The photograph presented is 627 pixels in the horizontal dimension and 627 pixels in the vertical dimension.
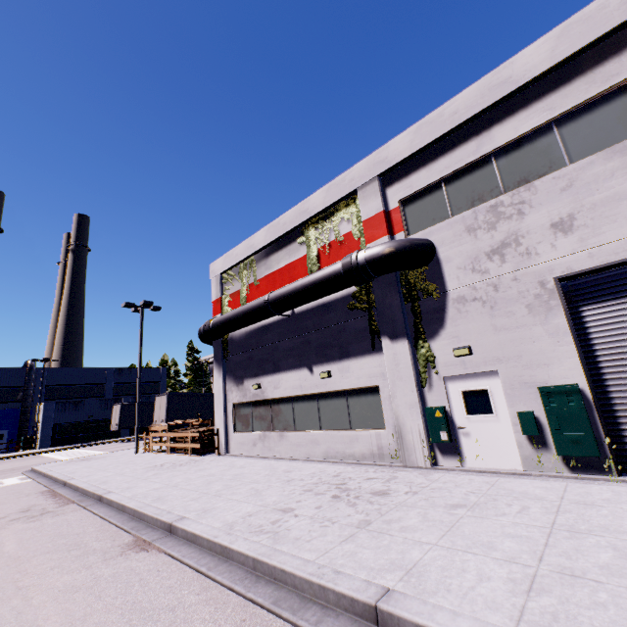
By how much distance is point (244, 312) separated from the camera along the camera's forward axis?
14.6 metres

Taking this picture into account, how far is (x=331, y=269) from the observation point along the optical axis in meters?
11.3

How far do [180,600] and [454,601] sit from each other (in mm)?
3563

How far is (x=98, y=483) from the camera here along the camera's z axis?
38.3ft

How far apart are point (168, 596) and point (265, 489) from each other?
4.09 metres

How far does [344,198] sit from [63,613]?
13.1 meters

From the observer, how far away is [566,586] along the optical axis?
3330 mm

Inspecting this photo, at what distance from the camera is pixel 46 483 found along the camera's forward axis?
14.0 meters

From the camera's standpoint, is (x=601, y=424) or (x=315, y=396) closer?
(x=601, y=424)

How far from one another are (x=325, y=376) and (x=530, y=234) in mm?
8013

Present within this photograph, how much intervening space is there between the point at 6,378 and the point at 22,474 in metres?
30.8

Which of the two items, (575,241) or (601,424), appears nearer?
(601,424)

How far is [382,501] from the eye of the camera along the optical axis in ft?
21.4

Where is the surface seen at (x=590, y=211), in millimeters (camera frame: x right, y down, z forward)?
(6659, -2463, 7543)

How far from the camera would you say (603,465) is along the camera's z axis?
6.73m

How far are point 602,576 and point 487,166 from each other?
9651 millimetres

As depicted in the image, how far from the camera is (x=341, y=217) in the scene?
1295cm

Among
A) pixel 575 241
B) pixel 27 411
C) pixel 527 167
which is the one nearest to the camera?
pixel 575 241

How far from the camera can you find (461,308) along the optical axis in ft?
30.5

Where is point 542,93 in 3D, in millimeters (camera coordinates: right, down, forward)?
(6225, -5985, 8531)

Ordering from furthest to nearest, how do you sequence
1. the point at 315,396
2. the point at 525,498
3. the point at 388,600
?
1. the point at 315,396
2. the point at 525,498
3. the point at 388,600

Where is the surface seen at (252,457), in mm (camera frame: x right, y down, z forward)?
(-2859, 6703, 14641)

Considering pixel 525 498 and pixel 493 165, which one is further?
pixel 493 165
